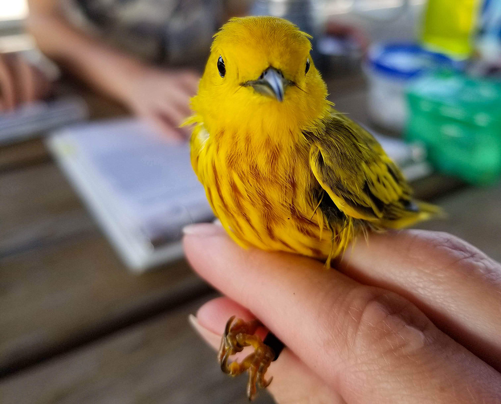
Query: Can you tell me whether the blue container lid or the notebook at pixel (152, 185) is closer to the camera?
a. the blue container lid b. the notebook
Result: b.
Query: Please tell me how long the blue container lid is.
a. 119mm b. 67mm c. 213mm
Result: a.
